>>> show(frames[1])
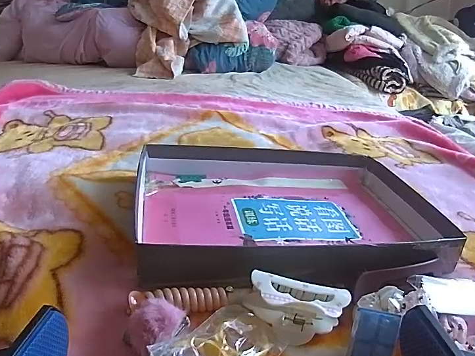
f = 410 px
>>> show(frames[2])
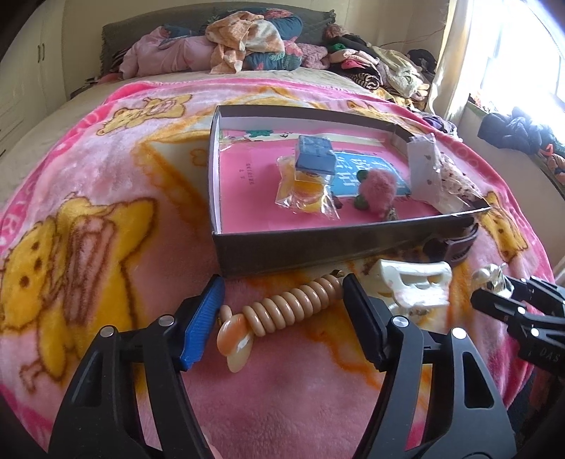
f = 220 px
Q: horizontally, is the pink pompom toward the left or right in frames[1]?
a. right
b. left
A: b.
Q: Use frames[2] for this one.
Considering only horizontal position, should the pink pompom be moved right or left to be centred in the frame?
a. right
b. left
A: b.
